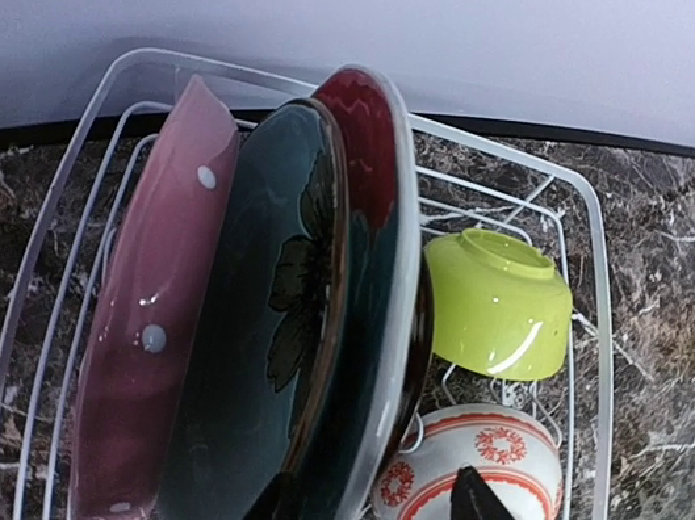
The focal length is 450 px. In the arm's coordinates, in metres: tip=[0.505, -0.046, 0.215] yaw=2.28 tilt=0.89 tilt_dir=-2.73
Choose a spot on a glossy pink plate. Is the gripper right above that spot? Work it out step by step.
Glossy pink plate: at (154, 328)
Spot straight below the gripper: (270, 457)
Error right in the image ≈ -0.052 m
Error up in the image ≈ 0.035 m
Image right, in the arm's axes = (cos(yaw), sin(yaw)) = (cos(2.28), sin(2.28)) = (-0.651, 0.759)
Image up, in the arm's axes = (-sin(yaw), cos(yaw)) = (-0.759, -0.651)
Move = error right × image right + error up × image up = -0.052 × (-0.651, 0.759) + 0.035 × (-0.759, -0.651) = (0.007, -0.062) m
New position = tip + move = (0.505, -0.046) + (0.007, -0.062) = (0.512, -0.108) m
Length of the move = √(0.007² + (-0.062)²) = 0.062 m
Lined up (within 0.02 m)? 0.062 ≥ 0.02, so no
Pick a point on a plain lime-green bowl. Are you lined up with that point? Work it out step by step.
Plain lime-green bowl: at (498, 302)
Spot straight below the gripper: (270, 457)
Error right in the image ≈ 0.093 m
Error up in the image ≈ 0.077 m
Image right, in the arm's axes = (cos(yaw), sin(yaw)) = (cos(2.28), sin(2.28)) = (-0.651, 0.759)
Image up, in the arm's axes = (-sin(yaw), cos(yaw)) = (-0.759, -0.651)
Move = error right × image right + error up × image up = 0.093 × (-0.651, 0.759) + 0.077 × (-0.759, -0.651) = (-0.119, 0.020) m
New position = tip + move = (0.505, -0.046) + (-0.119, 0.020) = (0.386, -0.026) m
Length of the move = √((-0.119)² + 0.020²) = 0.121 m
Lined up (within 0.02 m)? 0.121 ≥ 0.02, so no
